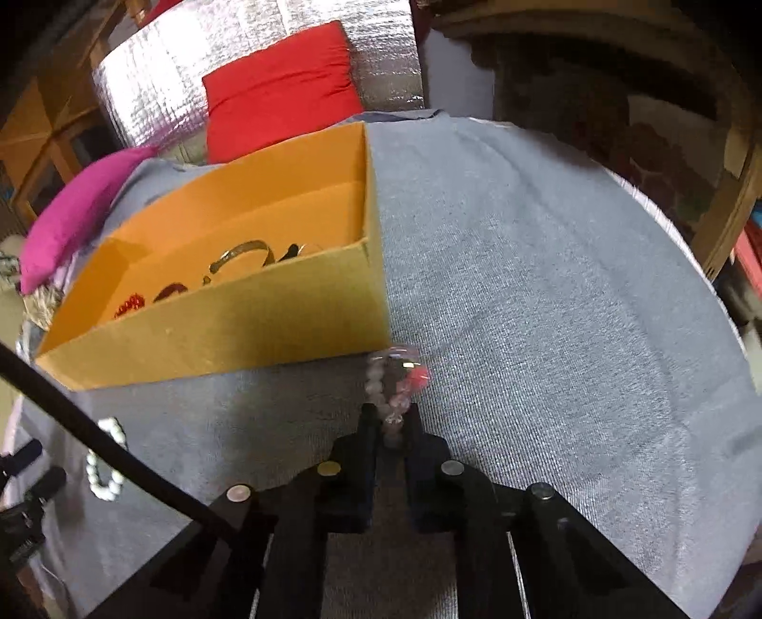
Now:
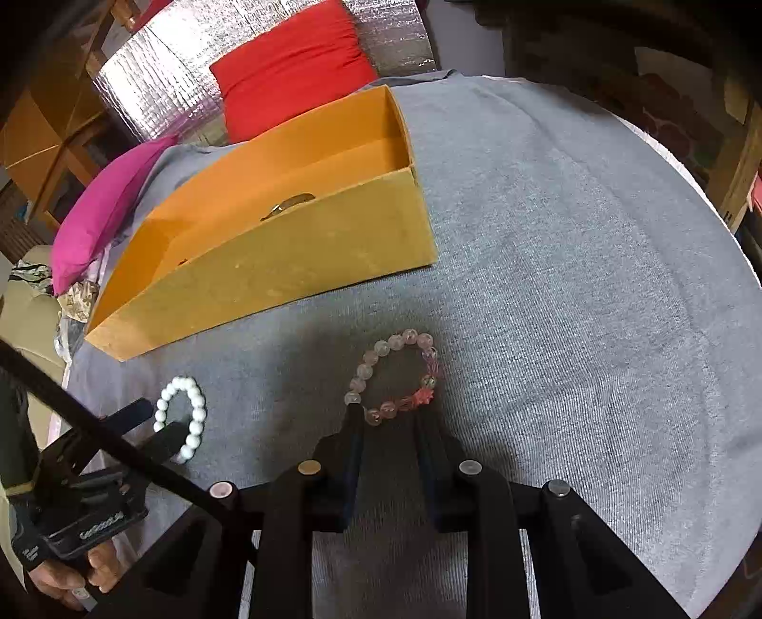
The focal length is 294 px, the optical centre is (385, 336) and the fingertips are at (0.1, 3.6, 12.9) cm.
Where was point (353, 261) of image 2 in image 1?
[297, 339]
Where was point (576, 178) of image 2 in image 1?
[560, 245]
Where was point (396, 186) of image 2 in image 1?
[345, 264]
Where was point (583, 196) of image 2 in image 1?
[567, 267]
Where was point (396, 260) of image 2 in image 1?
[342, 344]
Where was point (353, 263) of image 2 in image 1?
[297, 342]
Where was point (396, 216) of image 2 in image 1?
[343, 298]
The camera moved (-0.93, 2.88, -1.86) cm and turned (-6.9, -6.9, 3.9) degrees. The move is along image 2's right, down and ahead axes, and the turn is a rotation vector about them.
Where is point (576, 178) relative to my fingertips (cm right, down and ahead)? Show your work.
Match in image 1: (560, 245)
Lens distortion: too large to triangulate
Depth ~ 16.4 cm
Right of the camera ~ 14.4 cm
Down from the camera ~ -12.0 cm
From the fingertips = (right, down, depth) - fingertips = (14.4, -12.0, 16.4) - (0.1, 3.6, 12.9) = (14.3, -15.6, 3.5) cm
If I closed now, would that point be between the fingertips? no
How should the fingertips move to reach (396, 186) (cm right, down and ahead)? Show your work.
Match in image 1: (345, 264)
Lens distortion: too large to triangulate
Depth ~ 11.1 cm
Right of the camera ~ 0.5 cm
Down from the camera ~ -6.2 cm
From the fingertips = (right, down, depth) - fingertips = (0.5, -6.2, 11.1) - (0.1, 3.6, 12.9) = (0.4, -9.8, -1.8) cm
If I closed now, would that point be between the fingertips? no
